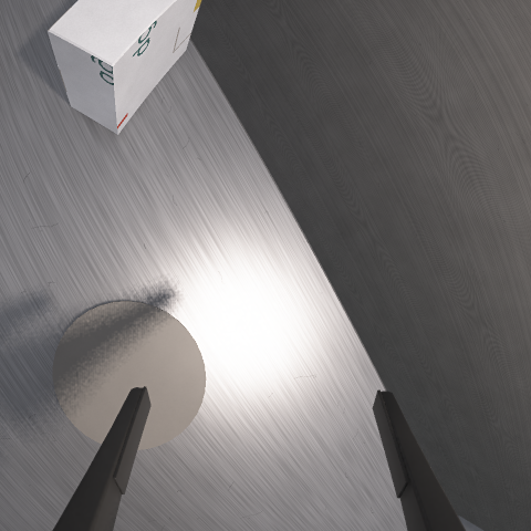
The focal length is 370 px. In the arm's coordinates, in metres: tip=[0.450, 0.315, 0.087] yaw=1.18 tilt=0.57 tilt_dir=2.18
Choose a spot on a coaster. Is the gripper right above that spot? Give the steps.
Coaster: at (124, 362)
Where the gripper would land: (195, 334)
Gap right in the picture ~ -0.044 m
Gap up in the picture ~ -0.017 m
Picture right, in the arm's axes = (cos(yaw), sin(yaw)) = (cos(1.18), sin(1.18)) = (0.381, 0.925)
Picture up, in the arm's axes = (-sin(yaw), cos(yaw)) = (-0.925, 0.381)
Move = gap right * picture right + gap up * picture up = -0.044 * (0.381, 0.925) + (-0.017) * (-0.925, 0.381) = (-0.001, -0.047) m
New position = tip + move = (0.450, 0.315) + (-0.001, -0.047) = (0.449, 0.268) m
Length of the move = sqrt((-0.001)**2 + (-0.047)**2) = 0.047 m
Lined up (within 0.02 m)? 0.047 >= 0.02, so no
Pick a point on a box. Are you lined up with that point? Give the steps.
Box: at (118, 52)
Where the gripper would land: (195, 334)
Gap right in the picture ~ -0.051 m
Gap up in the picture ~ 0.127 m
Picture right, in the arm's axes = (cos(yaw), sin(yaw)) = (cos(1.18), sin(1.18)) = (0.381, 0.925)
Picture up, in the arm's axes = (-sin(yaw), cos(yaw)) = (-0.925, 0.381)
Move = gap right * picture right + gap up * picture up = -0.051 * (0.381, 0.925) + 0.127 * (-0.925, 0.381) = (-0.137, 0.001) m
New position = tip + move = (0.450, 0.315) + (-0.137, 0.001) = (0.313, 0.316) m
Length of the move = sqrt((-0.137)**2 + 0.001**2) = 0.137 m
Lined up (within 0.02 m)? 0.137 >= 0.02, so no
